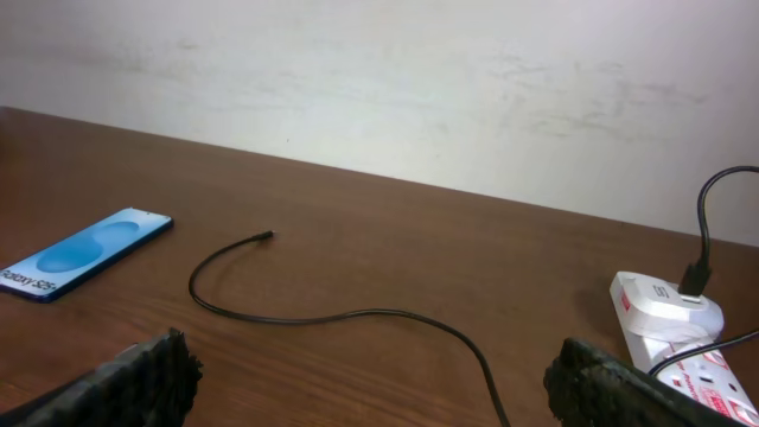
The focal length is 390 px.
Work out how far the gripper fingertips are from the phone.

approx. 16.1 inches

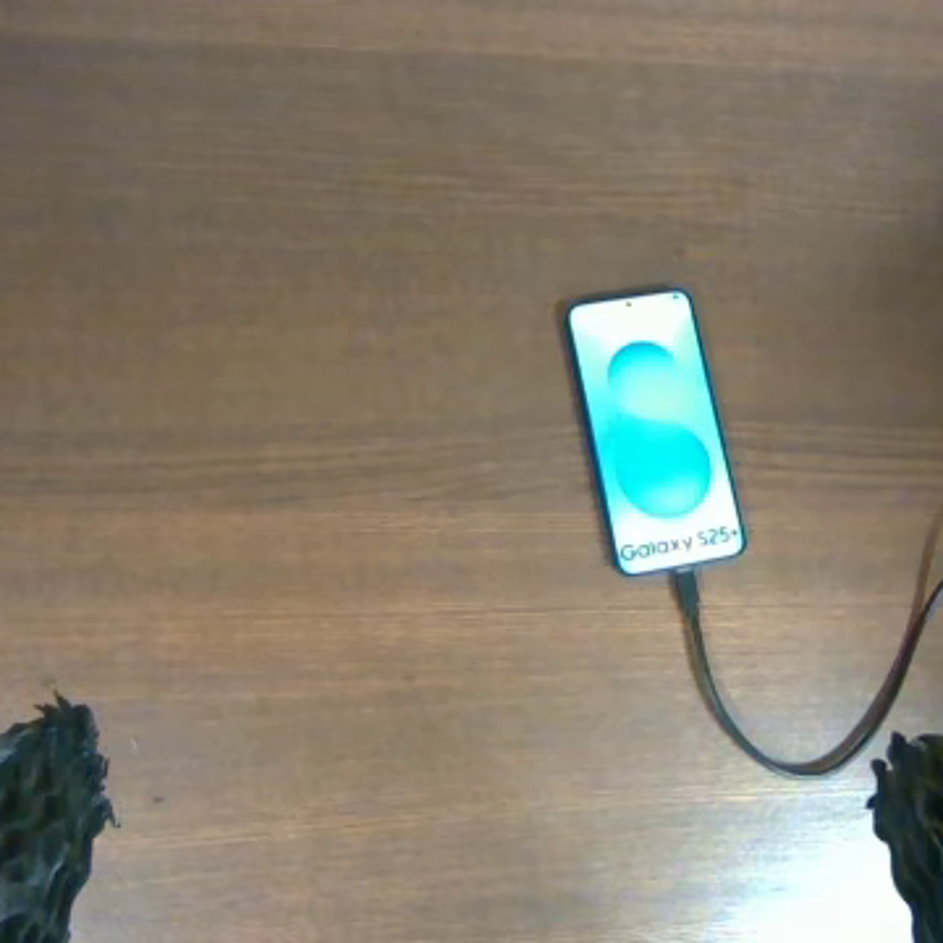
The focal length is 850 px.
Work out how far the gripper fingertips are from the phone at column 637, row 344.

approx. 16.5 inches

